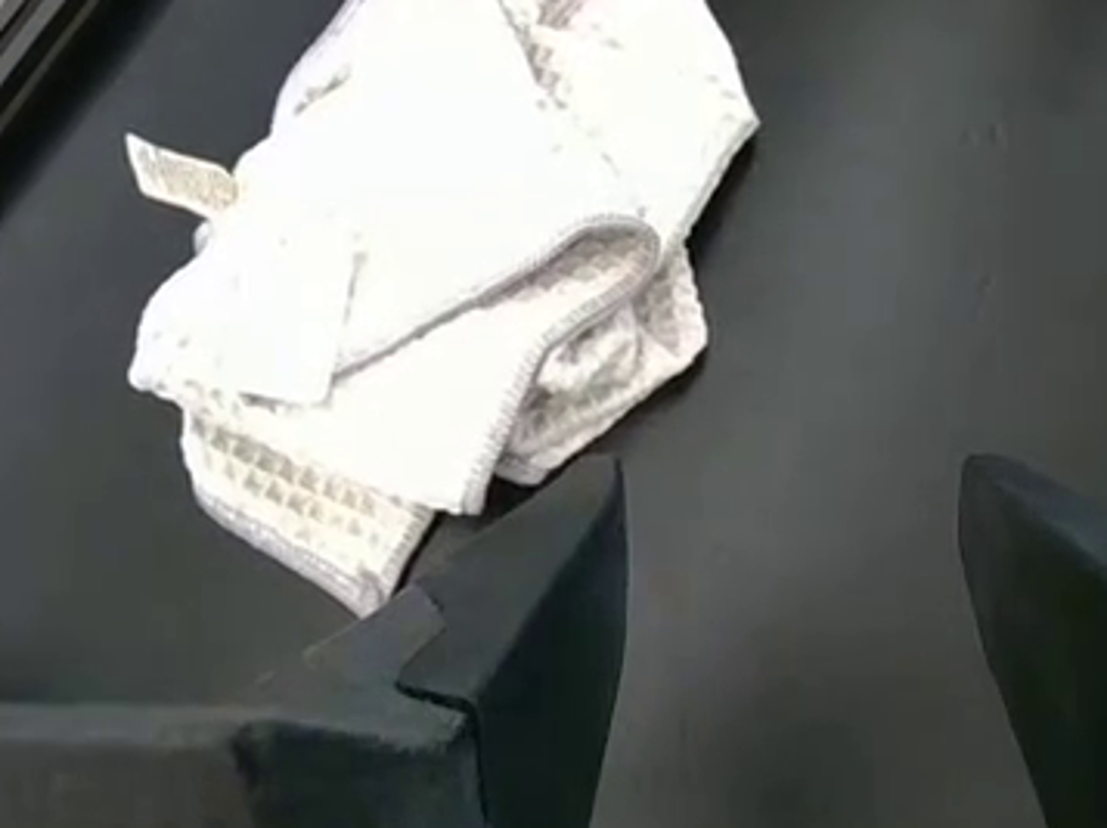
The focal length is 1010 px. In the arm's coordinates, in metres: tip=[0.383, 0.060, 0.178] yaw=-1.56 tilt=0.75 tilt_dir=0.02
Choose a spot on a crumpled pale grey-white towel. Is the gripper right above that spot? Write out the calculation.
Crumpled pale grey-white towel: pixel (451, 212)
Spot straight below the gripper: (752, 675)
Error right in the image ≈ -0.082 m
Error up in the image ≈ 0.118 m
Image right, in the arm's axes = (cos(yaw), sin(yaw)) = (cos(-1.56), sin(-1.56)) = (0.011, -1.000)
Image up, in the arm's axes = (-sin(yaw), cos(yaw)) = (1.000, 0.011)
Move = error right × image right + error up × image up = -0.082 × (0.011, -1.000) + 0.118 × (1.000, 0.011) = (0.117, 0.083) m
Target = tip + move = (0.383, 0.060) + (0.117, 0.083) = (0.500, 0.143) m
Length of the move = √(0.117² + 0.083²) = 0.143 m
Lined up (within 0.02 m)? 0.143 ≥ 0.02, so no
